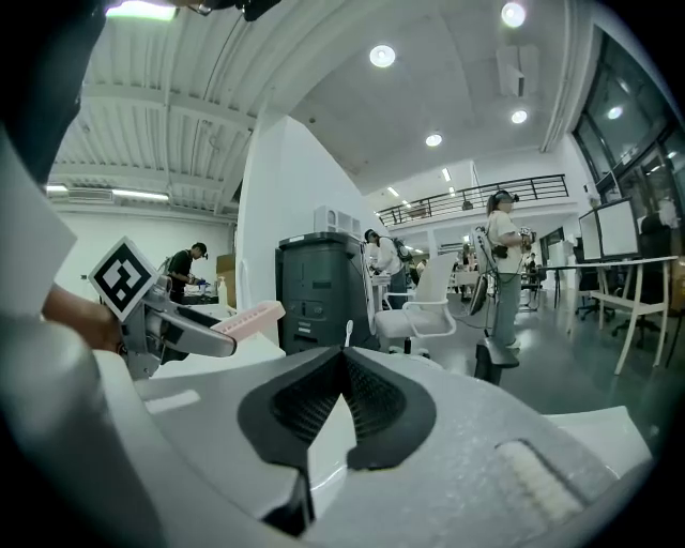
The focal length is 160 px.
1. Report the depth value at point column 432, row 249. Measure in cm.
496.1 cm
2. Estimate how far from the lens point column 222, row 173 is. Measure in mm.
2144 mm
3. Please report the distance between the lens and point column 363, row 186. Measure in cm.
634.1 cm
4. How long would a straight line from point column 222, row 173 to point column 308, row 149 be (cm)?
157.5 cm
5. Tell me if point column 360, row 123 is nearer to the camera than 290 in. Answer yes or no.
yes
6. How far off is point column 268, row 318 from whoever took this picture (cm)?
20.9 cm
